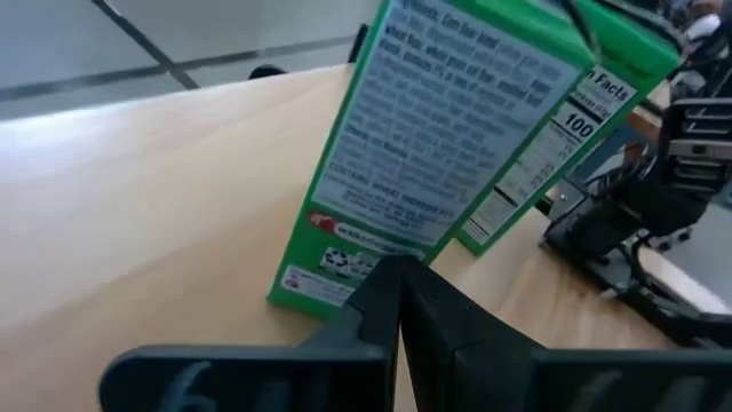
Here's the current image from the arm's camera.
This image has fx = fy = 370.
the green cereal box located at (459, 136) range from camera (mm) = 78
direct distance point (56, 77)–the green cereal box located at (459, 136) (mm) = 1952
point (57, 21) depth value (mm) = 1684
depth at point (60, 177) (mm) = 142
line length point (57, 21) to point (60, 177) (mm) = 2192
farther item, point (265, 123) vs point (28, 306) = point (265, 123)
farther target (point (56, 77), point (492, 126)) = point (56, 77)
